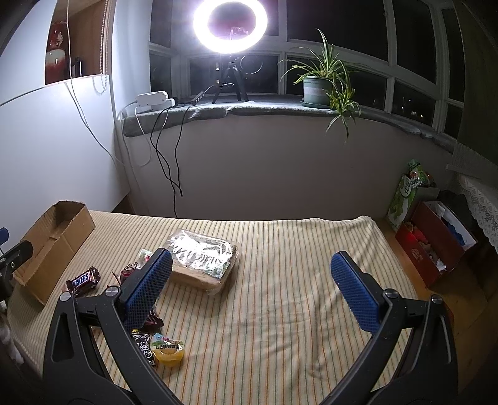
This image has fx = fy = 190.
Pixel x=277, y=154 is 2.0 cm above the work surface.
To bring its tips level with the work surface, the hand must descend 14.9 cm.
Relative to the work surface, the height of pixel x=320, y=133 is 10.0 cm.
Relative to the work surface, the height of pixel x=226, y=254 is 2.8 cm.
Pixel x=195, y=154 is 2.4 cm above the work surface.
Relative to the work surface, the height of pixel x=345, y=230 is 0.0 cm.
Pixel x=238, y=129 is 10.5 cm above the work surface.
